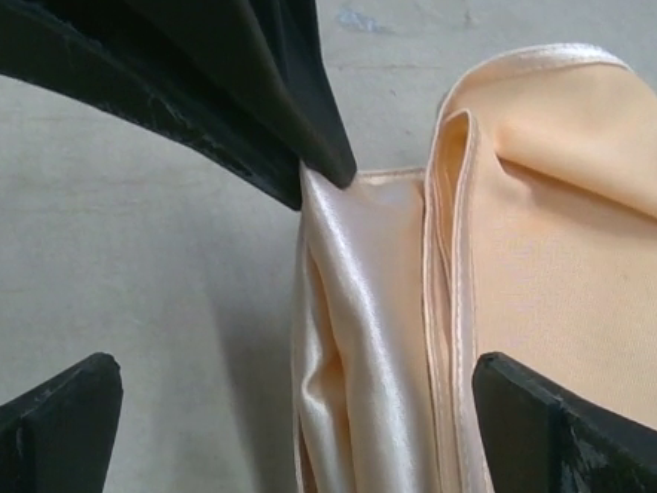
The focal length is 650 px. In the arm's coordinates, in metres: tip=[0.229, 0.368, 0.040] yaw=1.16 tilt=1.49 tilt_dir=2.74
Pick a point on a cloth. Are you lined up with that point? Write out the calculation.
Cloth: at (547, 250)
Where the gripper would land, going straight down: (296, 364)
Error right in the picture ~ 0.074 m
Error up in the picture ~ 0.050 m
Picture right, in the arm's axes = (cos(yaw), sin(yaw)) = (cos(1.16), sin(1.16)) = (0.399, 0.917)
Picture up, in the arm's axes = (-sin(yaw), cos(yaw)) = (-0.917, 0.399)
Move = error right * picture right + error up * picture up = 0.074 * (0.399, 0.917) + 0.050 * (-0.917, 0.399) = (-0.016, 0.088) m
Goal = tip + move = (0.229, 0.368) + (-0.016, 0.088) = (0.213, 0.456) m
Distance to move = sqrt((-0.016)**2 + 0.088**2) = 0.089 m
Lined up (within 0.02 m)? 0.089 >= 0.02, so no
